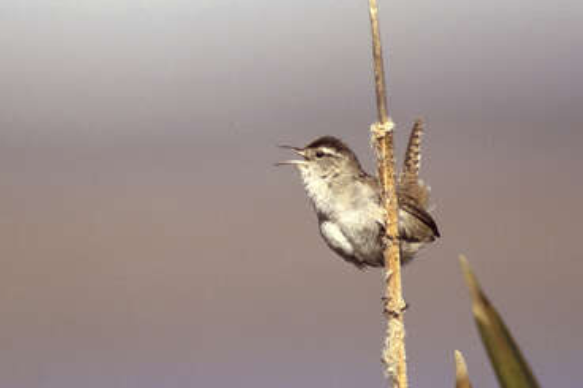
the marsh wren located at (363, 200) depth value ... 57.9 cm.
